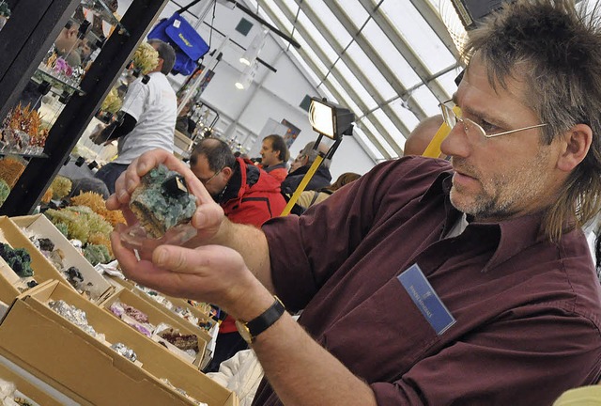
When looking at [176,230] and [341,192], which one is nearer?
[176,230]

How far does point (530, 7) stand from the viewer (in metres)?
1.64

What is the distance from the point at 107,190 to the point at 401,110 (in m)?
9.65

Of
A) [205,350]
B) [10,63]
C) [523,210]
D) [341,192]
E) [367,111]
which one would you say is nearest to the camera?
[523,210]

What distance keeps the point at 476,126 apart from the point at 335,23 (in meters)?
12.3

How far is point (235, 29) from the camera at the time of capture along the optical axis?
2080 cm

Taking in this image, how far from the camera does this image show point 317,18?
46.0 feet

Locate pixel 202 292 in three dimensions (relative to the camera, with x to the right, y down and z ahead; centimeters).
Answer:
(-17, 16, 117)

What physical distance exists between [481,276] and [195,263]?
0.71 metres

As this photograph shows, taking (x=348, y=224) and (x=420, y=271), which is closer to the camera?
(x=420, y=271)

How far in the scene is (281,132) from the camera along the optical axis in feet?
49.6

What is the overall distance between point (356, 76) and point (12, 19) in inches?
480

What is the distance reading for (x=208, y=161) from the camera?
3996 millimetres

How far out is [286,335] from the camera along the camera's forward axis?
4.07 feet

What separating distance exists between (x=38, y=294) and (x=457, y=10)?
196cm

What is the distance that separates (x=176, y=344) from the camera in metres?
3.11

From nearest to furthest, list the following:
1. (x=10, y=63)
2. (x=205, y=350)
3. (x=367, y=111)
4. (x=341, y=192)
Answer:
(x=341, y=192) → (x=10, y=63) → (x=205, y=350) → (x=367, y=111)

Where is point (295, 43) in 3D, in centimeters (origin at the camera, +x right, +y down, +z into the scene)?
(-10, -318, 1316)

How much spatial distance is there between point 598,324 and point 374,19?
1008cm

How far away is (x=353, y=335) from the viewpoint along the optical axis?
1.51m

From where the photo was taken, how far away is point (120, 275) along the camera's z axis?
333 centimetres

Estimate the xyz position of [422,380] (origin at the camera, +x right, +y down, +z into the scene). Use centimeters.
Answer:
(25, 36, 133)

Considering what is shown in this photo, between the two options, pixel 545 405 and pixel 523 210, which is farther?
pixel 523 210
